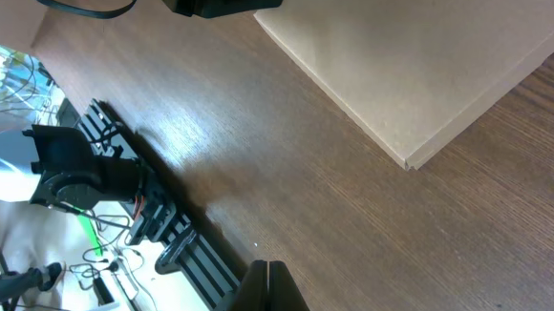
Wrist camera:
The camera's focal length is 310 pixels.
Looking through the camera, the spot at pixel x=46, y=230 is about 209.8cm away.
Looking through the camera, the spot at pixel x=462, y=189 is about 28.8cm away.
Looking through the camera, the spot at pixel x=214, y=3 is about 23.5cm away.
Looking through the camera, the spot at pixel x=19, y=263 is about 219.9cm away.
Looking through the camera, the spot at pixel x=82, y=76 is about 61.1cm away.
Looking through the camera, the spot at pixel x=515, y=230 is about 26.6cm away.
